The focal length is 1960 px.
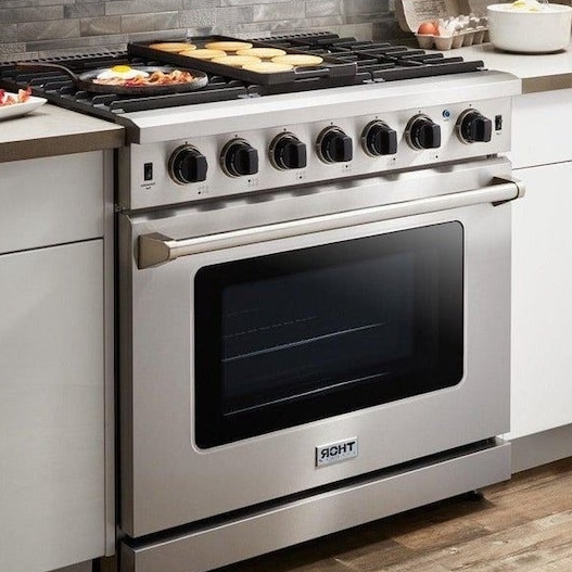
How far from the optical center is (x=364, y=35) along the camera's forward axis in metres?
5.07

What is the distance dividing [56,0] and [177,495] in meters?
1.22

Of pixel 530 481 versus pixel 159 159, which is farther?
pixel 530 481

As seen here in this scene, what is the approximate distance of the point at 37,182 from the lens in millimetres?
3466

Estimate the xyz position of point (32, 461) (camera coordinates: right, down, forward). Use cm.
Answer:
(-47, 33, 363)

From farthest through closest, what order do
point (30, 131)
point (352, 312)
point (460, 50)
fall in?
point (460, 50)
point (352, 312)
point (30, 131)

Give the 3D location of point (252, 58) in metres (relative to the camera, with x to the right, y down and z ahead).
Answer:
(-0.07, -0.50, 4.30)

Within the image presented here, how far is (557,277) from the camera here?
4.59m

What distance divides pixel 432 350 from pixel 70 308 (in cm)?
99

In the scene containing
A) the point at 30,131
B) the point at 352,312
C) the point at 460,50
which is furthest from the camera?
the point at 460,50

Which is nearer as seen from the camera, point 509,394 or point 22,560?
point 22,560

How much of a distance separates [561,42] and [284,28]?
0.69 meters

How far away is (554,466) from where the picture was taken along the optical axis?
16.0ft

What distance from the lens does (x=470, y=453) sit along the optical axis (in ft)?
14.7

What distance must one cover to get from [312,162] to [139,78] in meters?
0.44

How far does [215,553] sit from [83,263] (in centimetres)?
72

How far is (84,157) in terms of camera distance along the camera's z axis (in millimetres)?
3522

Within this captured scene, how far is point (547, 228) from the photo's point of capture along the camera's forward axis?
14.8 ft

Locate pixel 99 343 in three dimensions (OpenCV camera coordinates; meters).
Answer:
(-0.35, 0.11, 3.67)

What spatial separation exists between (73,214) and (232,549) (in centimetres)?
84

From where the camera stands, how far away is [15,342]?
139 inches

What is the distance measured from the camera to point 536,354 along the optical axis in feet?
15.1
